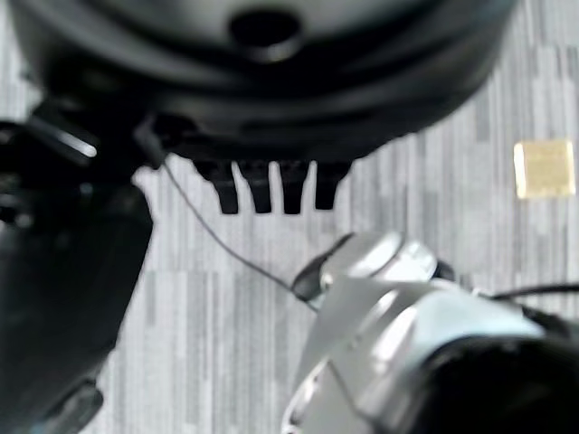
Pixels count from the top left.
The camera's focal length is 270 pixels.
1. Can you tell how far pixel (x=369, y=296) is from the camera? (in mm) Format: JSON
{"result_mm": 165}
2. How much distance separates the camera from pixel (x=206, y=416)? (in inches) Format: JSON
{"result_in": 24.5}
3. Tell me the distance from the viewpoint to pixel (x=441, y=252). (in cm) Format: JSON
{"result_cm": 61.0}
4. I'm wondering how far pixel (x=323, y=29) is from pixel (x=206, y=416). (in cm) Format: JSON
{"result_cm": 76.7}
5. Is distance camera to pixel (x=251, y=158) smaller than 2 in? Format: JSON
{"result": false}
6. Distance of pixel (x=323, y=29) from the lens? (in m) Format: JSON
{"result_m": 0.043}
